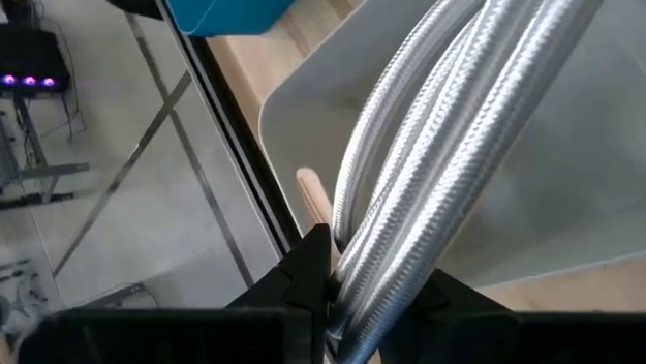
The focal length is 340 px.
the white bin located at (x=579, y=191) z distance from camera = 17.4 cm
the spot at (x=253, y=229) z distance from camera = 172.1 cm
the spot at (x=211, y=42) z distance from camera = 33.4 cm
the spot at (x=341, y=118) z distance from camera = 21.9 cm
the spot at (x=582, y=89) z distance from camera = 16.9 cm
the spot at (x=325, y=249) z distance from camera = 8.2 cm
